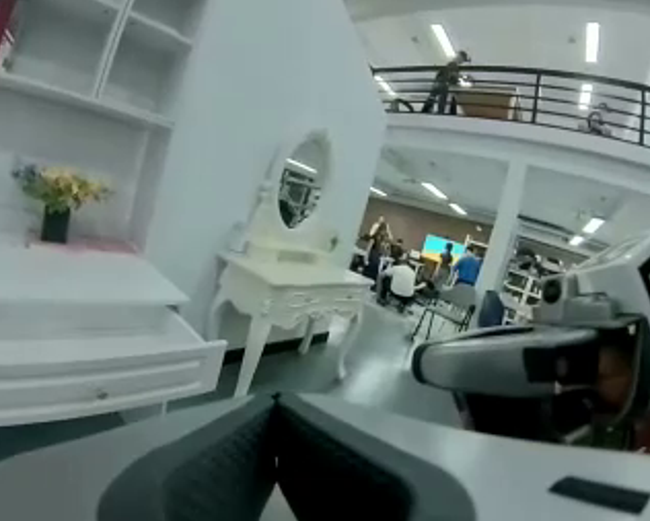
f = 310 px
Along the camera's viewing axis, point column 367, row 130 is 2.42 m out.
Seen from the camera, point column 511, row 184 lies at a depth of 3.73 m.
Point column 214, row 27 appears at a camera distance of 1.16 m.
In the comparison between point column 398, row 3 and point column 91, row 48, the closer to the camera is point column 91, row 48.
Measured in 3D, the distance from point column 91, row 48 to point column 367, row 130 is 2.03 m.
